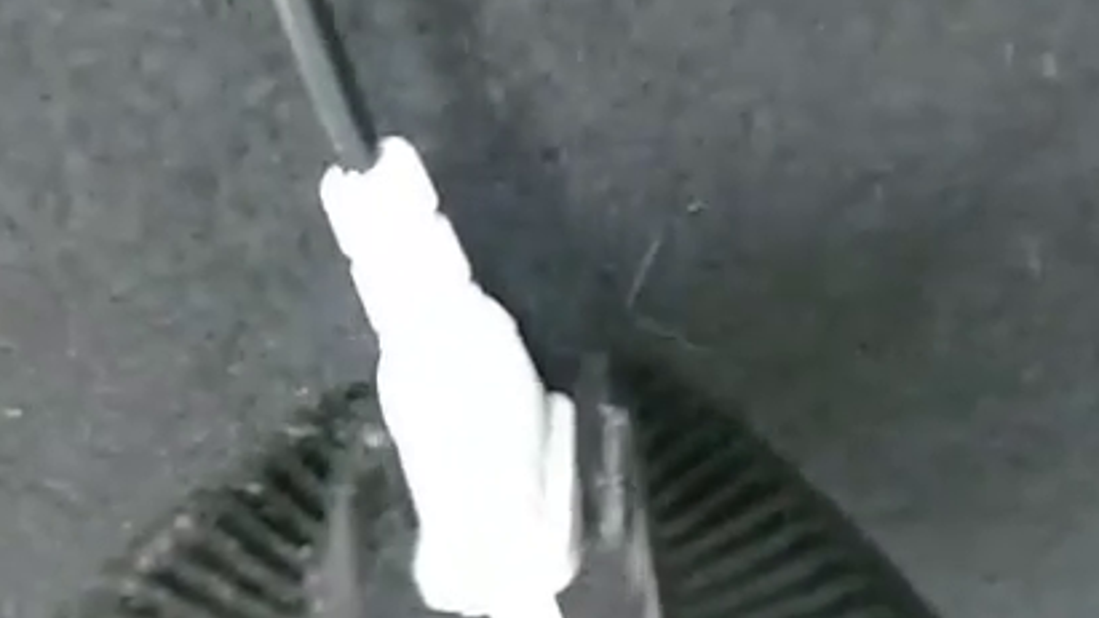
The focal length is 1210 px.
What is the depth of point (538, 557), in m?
0.11
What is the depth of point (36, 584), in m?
0.14
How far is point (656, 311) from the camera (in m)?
0.12
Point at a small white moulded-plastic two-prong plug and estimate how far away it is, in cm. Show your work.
Position in the image: (458, 429)
Endpoints: (387, 427), (543, 389)
Size in the image = √((543 - 387)² + (427 - 389)²) = 161 px
Actual size ≈ 1.5 cm
Depth = focal length × actual size / size in the image = 1210 × 1.5 / 161 = 11.3 cm
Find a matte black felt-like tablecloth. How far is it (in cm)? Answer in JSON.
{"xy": [1028, 17], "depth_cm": 10.1}
